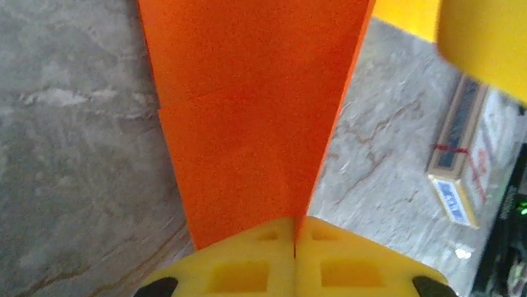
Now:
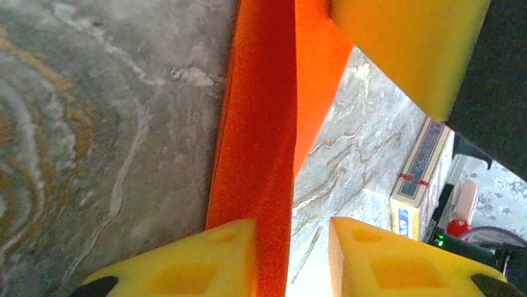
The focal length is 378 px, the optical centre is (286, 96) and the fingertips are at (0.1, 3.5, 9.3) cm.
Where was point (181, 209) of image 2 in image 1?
[86, 230]
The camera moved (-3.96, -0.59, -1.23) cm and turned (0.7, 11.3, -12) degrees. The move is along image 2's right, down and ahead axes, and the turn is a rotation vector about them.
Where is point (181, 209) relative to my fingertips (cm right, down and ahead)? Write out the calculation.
Same point in image 1: (86, 230)
Lens distortion: small
Corrected for the turn = (86, 230) rotated by (-0.7, -11.3, 12) degrees = (-52, 196)
Parallax in x = -52 - 181 = -233 px
Pixels from centre = -52 - 286 = -338 px
Depth = (focal length * move right - pixels from centre * move ahead) / parallax = (378 * (-3.96) - (-338) * (-1.23)) / (-233) = (-1496.88 - 415.74) / (-233) = -1912.62 / (-233) = 8.2 cm
Right of the camera = (x - centre x) * depth / focal length = (181 - 286) * 8.2 / 378 = -2.3 cm
Down from the camera = (y - centre y) * depth / focal length = (209 - 96) * 8.2 / 378 = 2.5 cm
Offset = (right, down, depth) - fingertips = (-2.3, 2.5, 8.2) - (0.1, 3.5, 9.3) = (-2.4, -1.0, -1.1) cm
Would closing now pinch that exact spot? maybe
